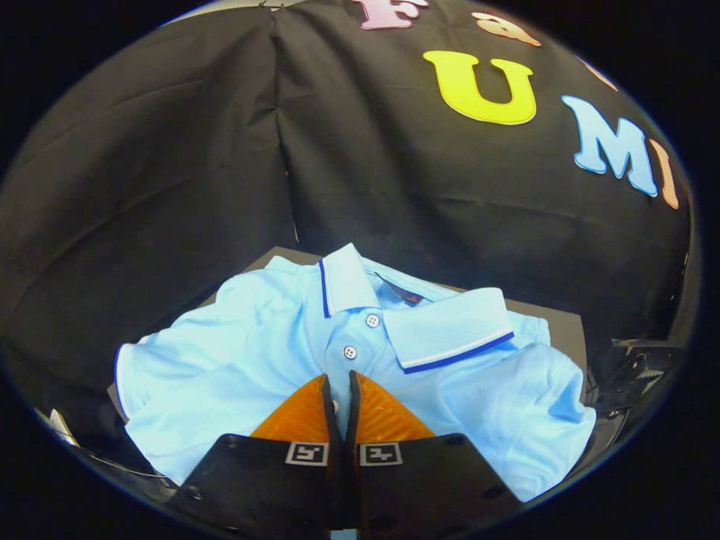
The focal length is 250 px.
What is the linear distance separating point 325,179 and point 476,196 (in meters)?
0.444

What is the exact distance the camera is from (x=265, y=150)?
0.569 metres

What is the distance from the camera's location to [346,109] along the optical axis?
541 millimetres

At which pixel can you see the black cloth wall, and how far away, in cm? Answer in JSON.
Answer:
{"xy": [161, 173], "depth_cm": 38.3}

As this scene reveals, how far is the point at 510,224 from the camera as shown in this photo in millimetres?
604

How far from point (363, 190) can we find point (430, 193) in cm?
20.0

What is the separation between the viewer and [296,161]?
64.2 cm

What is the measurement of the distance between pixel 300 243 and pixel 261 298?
701mm

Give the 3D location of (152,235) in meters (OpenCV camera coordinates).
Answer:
(-0.490, -0.102, 0.424)

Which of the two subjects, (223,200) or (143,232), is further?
(223,200)

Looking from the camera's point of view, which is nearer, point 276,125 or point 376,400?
point 376,400

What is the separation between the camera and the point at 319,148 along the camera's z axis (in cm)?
62.5

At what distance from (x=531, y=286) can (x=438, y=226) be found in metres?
0.390

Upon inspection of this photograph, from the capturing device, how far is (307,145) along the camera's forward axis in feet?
2.017

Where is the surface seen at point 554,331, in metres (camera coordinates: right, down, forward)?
(0.191, 0.064, 0.175)

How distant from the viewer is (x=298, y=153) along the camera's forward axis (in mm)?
627

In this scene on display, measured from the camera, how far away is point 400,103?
510mm

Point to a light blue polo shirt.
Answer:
(235, 360)

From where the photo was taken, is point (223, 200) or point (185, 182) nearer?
point (185, 182)
